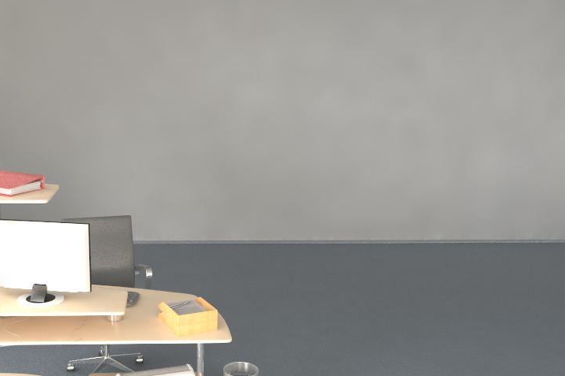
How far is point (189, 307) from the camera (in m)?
3.830
